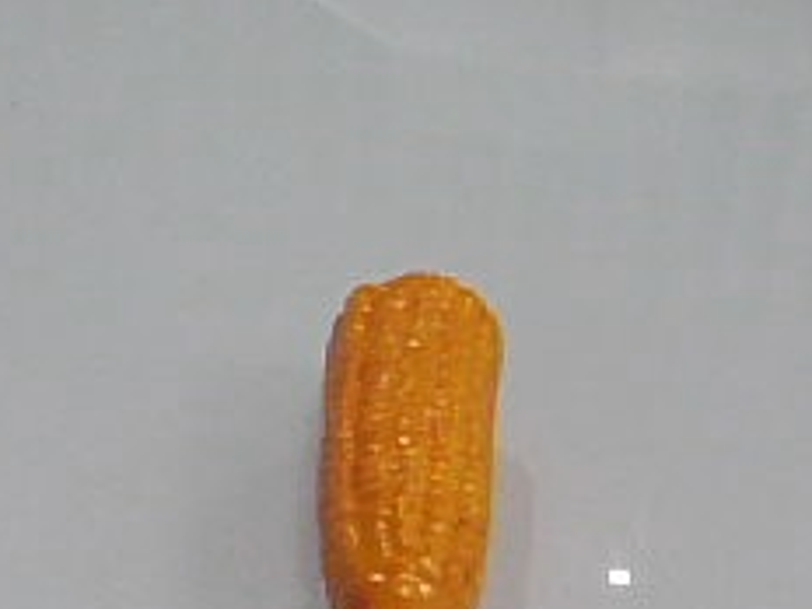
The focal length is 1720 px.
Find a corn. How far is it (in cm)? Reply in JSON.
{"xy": [411, 456], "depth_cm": 39.4}
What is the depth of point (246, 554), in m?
0.426
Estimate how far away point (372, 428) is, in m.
0.402
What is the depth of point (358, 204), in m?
0.609
